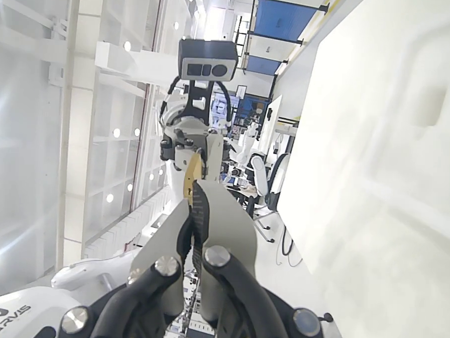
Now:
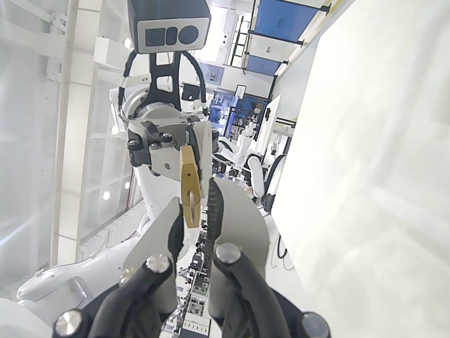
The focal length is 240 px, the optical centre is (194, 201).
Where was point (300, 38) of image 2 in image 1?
[300, 37]
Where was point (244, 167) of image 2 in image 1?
[247, 167]
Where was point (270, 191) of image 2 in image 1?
[273, 190]
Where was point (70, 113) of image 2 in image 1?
[73, 117]
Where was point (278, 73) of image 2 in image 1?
[278, 72]
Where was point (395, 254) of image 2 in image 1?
[386, 234]
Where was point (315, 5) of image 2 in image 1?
[313, 5]
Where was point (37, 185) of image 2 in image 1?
[42, 189]
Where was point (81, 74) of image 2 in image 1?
[83, 78]
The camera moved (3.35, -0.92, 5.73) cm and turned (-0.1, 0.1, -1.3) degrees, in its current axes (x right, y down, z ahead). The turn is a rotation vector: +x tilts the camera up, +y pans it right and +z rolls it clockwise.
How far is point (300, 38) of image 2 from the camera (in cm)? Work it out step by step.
Match in image 1: (300, 37)
Lens distortion: too large to triangulate
Depth by eye ≈ 400.4 cm
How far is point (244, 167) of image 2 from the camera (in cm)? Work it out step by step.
Match in image 1: (247, 167)
Lens distortion: small
With the camera's turn undone = (247, 167) rotated by (0.1, -0.1, 1.3) degrees = (247, 168)
Parallax in x = 247 - 244 = 3 px, too small to triangulate
Depth by eye ≈ 278.1 cm
